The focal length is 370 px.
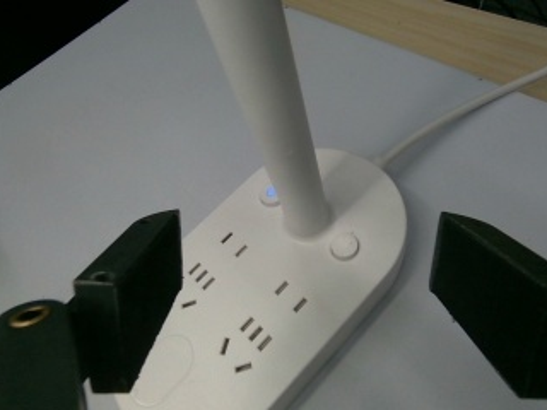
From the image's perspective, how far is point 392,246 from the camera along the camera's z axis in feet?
0.590

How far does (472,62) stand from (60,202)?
1.110 feet

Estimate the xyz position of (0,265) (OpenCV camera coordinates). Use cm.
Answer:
(-20.9, 4.7, 27.9)

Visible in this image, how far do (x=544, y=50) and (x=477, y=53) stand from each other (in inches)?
1.74

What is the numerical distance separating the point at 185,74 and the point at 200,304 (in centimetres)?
23.8

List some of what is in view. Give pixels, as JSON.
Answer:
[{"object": "white cord", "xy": [498, 91]}]

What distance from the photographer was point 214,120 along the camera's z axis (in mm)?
302

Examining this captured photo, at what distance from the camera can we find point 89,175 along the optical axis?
30.6 centimetres

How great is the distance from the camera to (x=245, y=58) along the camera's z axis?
0.106 m

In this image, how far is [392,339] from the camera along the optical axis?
18.7 centimetres

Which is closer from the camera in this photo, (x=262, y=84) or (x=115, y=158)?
(x=262, y=84)

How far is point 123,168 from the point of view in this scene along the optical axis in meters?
0.300

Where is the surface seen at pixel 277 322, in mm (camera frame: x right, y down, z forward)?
(2, 55, 174)

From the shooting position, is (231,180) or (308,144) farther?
(231,180)

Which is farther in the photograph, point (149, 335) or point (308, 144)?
point (308, 144)

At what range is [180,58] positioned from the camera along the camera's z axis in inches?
14.18

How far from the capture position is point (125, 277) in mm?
69

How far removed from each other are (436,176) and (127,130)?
0.829ft
